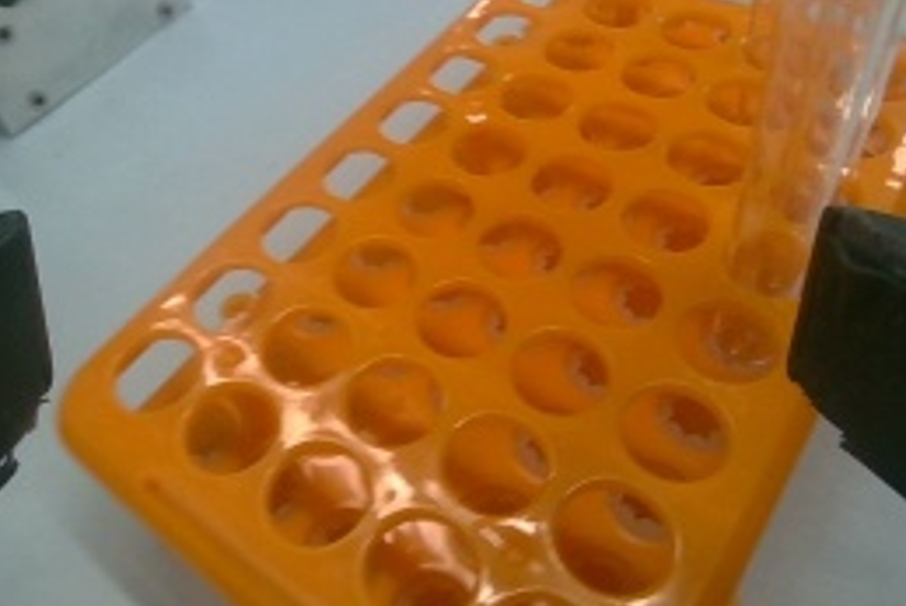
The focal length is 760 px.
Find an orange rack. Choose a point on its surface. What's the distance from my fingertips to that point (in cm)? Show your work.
Where the fingertips would meet: pixel (422, 285), depth ≈ 11.2 cm
Orange rack: pixel (442, 411), depth ≈ 14.2 cm
Ahead = object depth - fingertip depth = 14.2 - 11.2 = 3.0 cm
Right of the fingertips ≈ 0.6 cm
Down from the fingertips ≈ 2.5 cm
Distance = √(ahead² + right² + down²) = √(3.0² + 0.6² + 2.5²) = 4.0 cm
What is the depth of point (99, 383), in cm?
15.7
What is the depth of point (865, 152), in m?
0.167
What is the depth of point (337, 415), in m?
0.144
